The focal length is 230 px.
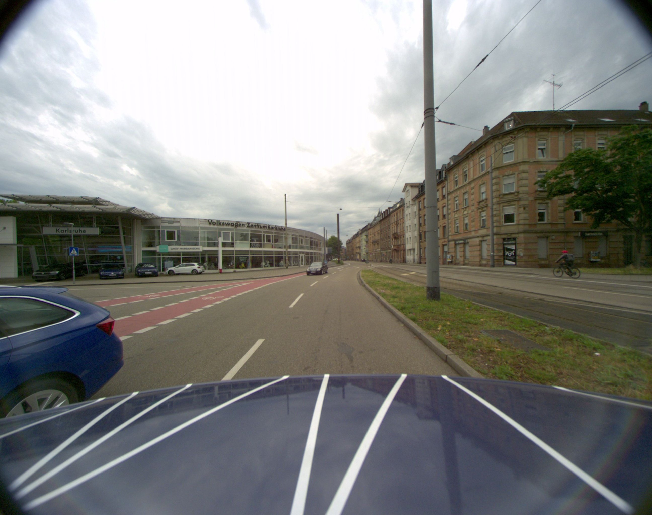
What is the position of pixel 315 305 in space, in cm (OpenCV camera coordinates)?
(-42, 164, 823)

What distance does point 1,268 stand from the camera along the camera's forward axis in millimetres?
22683

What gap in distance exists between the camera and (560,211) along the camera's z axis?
24979 millimetres

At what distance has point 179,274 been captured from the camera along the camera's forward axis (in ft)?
88.6

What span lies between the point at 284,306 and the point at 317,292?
133 inches

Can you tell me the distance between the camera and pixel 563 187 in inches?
816

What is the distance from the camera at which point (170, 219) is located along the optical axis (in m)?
29.2

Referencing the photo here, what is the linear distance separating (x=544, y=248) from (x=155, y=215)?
44.7 meters

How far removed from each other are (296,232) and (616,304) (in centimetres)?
3854

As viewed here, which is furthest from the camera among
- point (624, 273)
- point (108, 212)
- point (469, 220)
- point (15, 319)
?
point (469, 220)

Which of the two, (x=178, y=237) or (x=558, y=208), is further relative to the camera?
(x=178, y=237)

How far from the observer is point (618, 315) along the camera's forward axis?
236 inches

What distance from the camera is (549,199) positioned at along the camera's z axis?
24.9 m

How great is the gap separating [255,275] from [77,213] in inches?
759

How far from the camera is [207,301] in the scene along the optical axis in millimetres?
10205

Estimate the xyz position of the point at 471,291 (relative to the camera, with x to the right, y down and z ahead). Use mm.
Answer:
(6670, 1432, 10615)

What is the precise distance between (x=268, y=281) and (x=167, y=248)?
17.9m

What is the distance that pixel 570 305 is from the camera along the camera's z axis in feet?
23.9

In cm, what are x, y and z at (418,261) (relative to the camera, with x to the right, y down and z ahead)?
(1977, 33, 4984)

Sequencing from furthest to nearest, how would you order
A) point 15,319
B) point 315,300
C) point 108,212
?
point 108,212 > point 315,300 > point 15,319

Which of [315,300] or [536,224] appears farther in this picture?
[536,224]

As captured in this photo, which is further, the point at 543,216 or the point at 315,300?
the point at 543,216

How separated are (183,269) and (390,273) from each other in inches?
926
